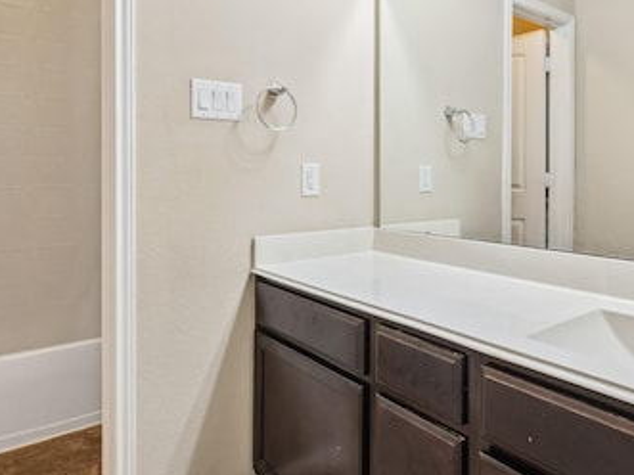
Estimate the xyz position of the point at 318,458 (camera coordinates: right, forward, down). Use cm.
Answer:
(1, 154, 61)

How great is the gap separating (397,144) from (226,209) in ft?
2.36

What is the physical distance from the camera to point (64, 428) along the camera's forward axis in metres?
2.49

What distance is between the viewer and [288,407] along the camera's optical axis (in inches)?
66.1

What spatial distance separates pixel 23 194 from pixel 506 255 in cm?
209

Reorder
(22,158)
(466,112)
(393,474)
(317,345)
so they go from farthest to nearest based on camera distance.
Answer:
1. (22,158)
2. (466,112)
3. (317,345)
4. (393,474)

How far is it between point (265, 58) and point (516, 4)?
2.78 ft

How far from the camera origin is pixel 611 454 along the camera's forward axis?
32.4 inches

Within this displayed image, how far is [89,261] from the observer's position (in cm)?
263

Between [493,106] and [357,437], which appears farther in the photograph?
[493,106]

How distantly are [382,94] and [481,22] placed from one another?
0.48 meters

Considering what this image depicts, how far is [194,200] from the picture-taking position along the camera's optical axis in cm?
168

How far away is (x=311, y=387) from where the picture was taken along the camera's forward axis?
1.55 meters

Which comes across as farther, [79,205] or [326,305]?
[79,205]

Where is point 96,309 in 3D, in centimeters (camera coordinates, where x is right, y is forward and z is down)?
(-104, 266, 33)

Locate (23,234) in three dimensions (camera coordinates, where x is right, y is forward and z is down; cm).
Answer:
(-130, 247, -3)

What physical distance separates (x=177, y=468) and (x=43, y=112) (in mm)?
1668

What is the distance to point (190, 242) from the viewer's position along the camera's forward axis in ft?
5.54

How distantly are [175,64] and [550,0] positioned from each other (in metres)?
1.16

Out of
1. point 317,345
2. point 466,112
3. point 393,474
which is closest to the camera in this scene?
point 393,474

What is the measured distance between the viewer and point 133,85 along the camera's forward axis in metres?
1.52

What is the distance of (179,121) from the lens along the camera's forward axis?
5.30 feet
